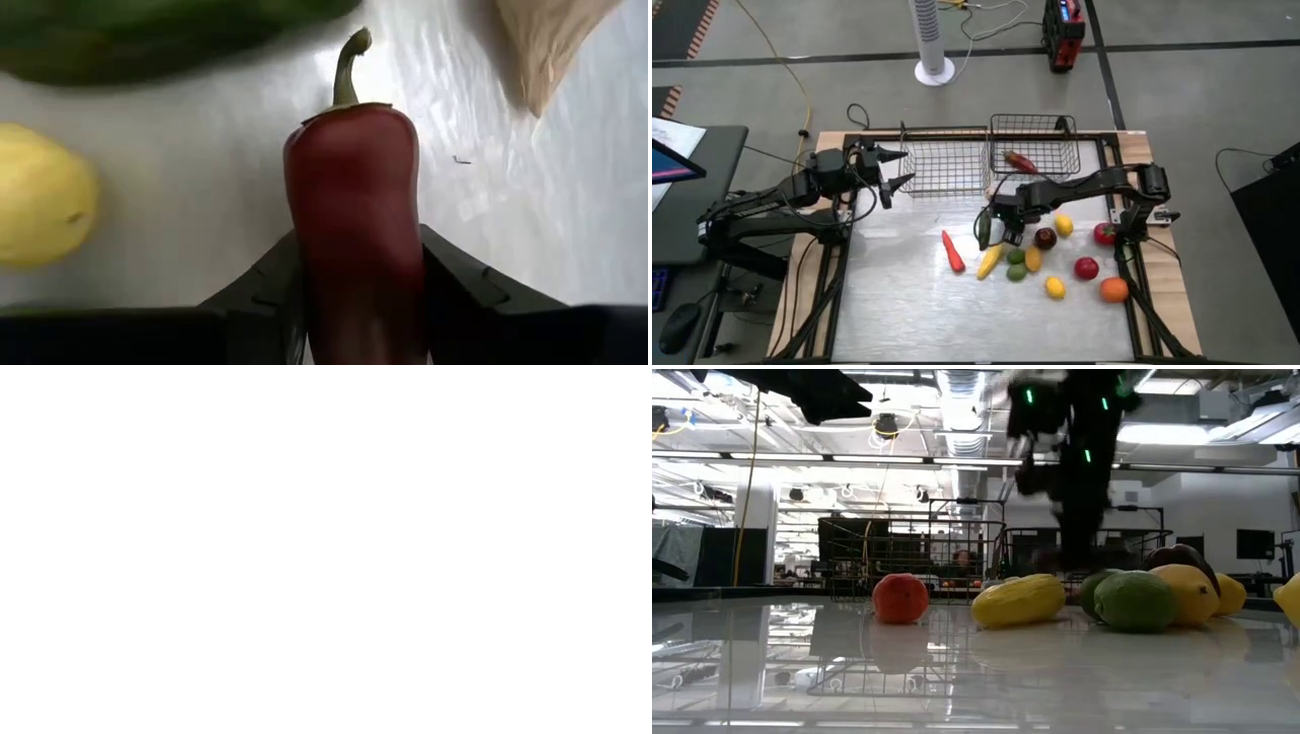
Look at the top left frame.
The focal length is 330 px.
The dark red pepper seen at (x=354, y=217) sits 3.9 cm from the gripper's fingertips.
